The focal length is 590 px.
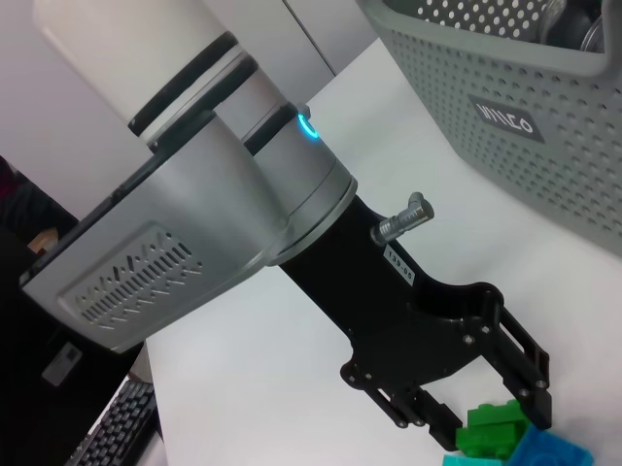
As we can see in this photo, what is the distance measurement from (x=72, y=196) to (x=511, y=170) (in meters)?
0.599

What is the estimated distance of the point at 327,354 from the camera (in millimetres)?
422

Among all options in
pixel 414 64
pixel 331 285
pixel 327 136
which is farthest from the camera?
pixel 327 136

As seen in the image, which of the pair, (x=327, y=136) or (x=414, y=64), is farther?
(x=327, y=136)

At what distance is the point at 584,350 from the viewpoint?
30.9cm

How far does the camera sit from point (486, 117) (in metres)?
0.328

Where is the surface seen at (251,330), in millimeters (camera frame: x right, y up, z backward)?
(-55, -79, -497)

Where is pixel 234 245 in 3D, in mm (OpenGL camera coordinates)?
(-26, -3, -188)

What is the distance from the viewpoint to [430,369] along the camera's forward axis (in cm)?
26.0

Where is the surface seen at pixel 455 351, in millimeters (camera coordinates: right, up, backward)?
(59, -49, -251)

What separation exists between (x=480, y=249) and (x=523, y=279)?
4.4 cm

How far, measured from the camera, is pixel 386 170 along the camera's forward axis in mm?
529

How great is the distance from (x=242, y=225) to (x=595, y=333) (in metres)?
0.218

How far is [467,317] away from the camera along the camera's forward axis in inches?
9.50

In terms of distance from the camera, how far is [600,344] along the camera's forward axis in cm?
30.7

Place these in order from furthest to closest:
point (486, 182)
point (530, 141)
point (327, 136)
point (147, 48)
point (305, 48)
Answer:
1. point (305, 48)
2. point (327, 136)
3. point (486, 182)
4. point (530, 141)
5. point (147, 48)

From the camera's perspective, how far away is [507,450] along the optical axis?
29.0cm

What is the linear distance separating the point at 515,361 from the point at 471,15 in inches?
12.46

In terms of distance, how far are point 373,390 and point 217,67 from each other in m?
0.166

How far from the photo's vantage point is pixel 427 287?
25.5 cm

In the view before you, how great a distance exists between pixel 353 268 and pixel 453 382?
145 mm

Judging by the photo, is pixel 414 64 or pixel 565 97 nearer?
pixel 565 97

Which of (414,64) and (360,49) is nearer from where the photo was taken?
(414,64)
